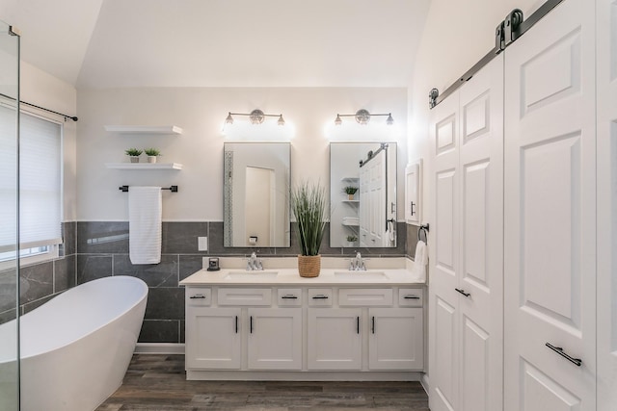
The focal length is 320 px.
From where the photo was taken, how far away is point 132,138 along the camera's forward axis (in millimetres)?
3090

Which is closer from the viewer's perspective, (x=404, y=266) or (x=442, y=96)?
(x=442, y=96)

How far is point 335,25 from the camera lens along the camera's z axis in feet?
8.44

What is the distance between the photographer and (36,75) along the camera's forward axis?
8.84ft

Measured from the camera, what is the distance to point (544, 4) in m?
1.17

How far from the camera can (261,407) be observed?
2.29 meters

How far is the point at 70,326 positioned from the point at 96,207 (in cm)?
108

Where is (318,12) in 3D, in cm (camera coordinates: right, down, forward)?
(8, -150, 249)

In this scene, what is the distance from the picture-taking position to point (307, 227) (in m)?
2.80

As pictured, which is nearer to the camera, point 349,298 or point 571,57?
point 571,57

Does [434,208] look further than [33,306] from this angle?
No

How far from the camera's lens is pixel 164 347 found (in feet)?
10.0

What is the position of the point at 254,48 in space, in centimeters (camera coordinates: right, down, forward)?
(-47, -134, 275)

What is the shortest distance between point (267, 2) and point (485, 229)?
87.0 inches

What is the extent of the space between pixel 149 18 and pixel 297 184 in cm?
180

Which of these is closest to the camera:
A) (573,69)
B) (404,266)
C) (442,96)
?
(573,69)

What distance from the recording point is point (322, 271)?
2955mm

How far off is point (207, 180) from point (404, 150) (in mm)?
1905

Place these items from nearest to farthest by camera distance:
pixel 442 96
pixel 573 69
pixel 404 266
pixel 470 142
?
pixel 573 69 < pixel 470 142 < pixel 442 96 < pixel 404 266

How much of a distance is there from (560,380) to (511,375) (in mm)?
300

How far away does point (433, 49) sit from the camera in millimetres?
2398

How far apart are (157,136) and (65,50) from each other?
3.09ft

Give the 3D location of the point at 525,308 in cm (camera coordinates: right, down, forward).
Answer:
(87, 41, 128)
